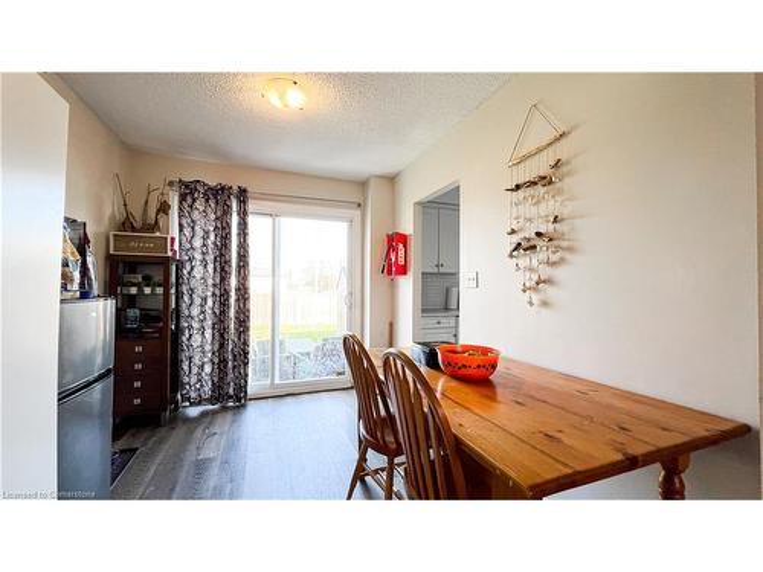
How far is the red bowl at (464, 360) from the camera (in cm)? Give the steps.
Endpoints: (437, 358), (499, 362)
Real size: about 26.4 cm
Size in pixels = sqrt((499 - 437)^2 + (362 - 358)^2) = 62 px
Focal length: about 310 px
Distance from the camera = focal length * real size / size in pixels = 310 * 26.4 / 62 = 132.0 cm
